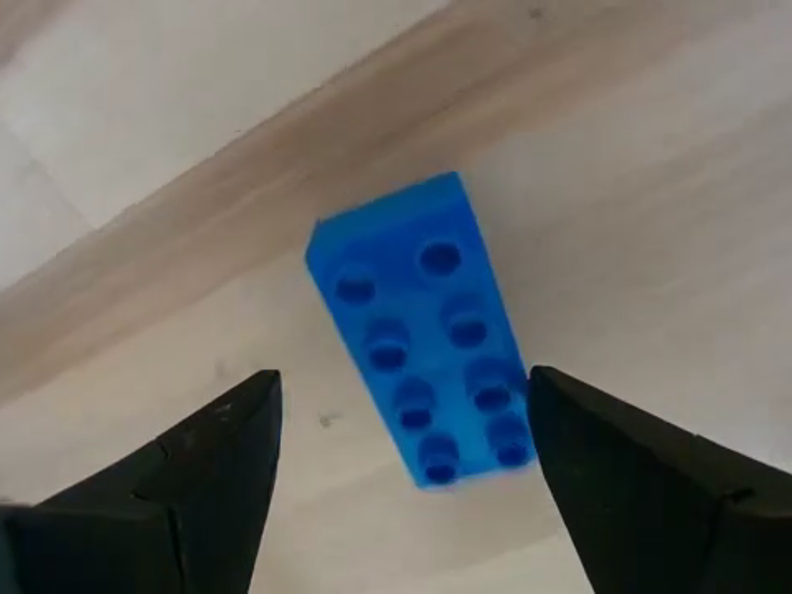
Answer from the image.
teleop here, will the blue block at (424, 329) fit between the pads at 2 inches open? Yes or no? Yes.
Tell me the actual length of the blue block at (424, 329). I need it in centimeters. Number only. 6.7
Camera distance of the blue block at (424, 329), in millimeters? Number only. 107
